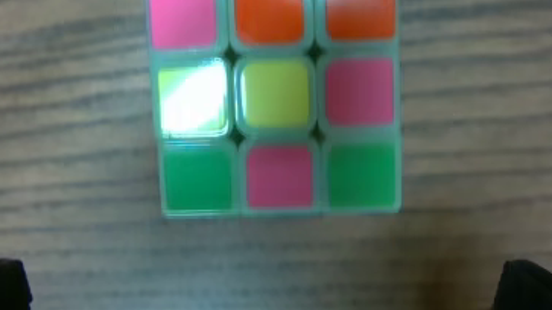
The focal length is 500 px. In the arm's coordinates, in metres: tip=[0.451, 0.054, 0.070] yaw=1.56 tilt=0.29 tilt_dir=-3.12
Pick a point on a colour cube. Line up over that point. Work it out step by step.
Colour cube: at (277, 61)
Going straight down, the gripper lands at: (256, 179)
Offset right in the image: about 0.006 m
Offset up in the image: about 0.043 m
Image right, in the arm's axes = (cos(yaw), sin(yaw)) = (cos(1.56), sin(1.56)) = (0.011, 1.000)
Image up, in the arm's axes = (-sin(yaw), cos(yaw)) = (-1.000, 0.011)
Move = offset right * image right + offset up * image up = 0.006 * (0.011, 1.000) + 0.043 * (-1.000, 0.011) = (-0.043, 0.006) m
New position = tip + move = (0.451, 0.054) + (-0.043, 0.006) = (0.408, 0.060) m
Length of the move = sqrt((-0.043)^2 + 0.006^2) = 0.043 m
Lined up before moving (within 0.02 m)? 0.043 >= 0.02, so no
